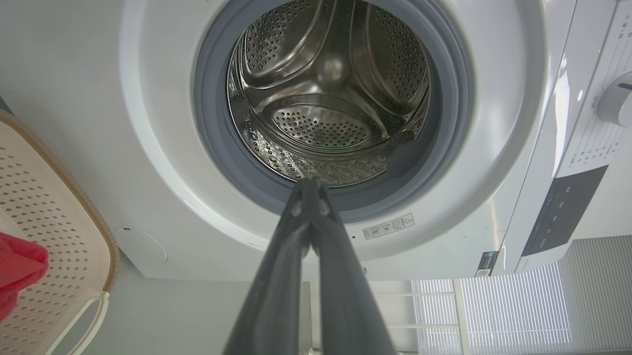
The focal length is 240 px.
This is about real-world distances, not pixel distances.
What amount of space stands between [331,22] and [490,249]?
56.7 centimetres

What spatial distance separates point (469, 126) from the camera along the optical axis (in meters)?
0.29

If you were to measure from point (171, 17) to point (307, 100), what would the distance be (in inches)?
17.66

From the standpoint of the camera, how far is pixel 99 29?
0.852 feet

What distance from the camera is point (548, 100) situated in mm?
254

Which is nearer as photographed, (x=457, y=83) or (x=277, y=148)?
(x=457, y=83)

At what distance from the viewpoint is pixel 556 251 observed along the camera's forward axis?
0.39 m

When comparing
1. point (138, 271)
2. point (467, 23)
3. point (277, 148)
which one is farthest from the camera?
point (277, 148)

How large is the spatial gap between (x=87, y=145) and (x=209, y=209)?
199 millimetres

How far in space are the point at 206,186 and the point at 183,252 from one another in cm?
16.9

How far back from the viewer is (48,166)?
292 millimetres

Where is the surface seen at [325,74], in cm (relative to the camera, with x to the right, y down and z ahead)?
(2.9, -25.6, 64.3)

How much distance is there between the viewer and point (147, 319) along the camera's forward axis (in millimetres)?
557

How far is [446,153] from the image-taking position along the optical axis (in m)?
0.32

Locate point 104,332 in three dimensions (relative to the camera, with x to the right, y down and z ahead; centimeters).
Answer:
(-41.4, 32.0, 45.7)

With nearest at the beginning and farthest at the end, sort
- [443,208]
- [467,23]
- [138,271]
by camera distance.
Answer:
[467,23], [443,208], [138,271]

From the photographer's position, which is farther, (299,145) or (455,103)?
(299,145)

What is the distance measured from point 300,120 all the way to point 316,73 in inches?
5.75

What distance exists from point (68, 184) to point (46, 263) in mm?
133

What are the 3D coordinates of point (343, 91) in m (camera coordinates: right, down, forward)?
(0.081, -0.218, 0.668)

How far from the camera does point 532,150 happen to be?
0.28 meters

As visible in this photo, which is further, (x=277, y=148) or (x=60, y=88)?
(x=277, y=148)

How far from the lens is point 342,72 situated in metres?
0.64
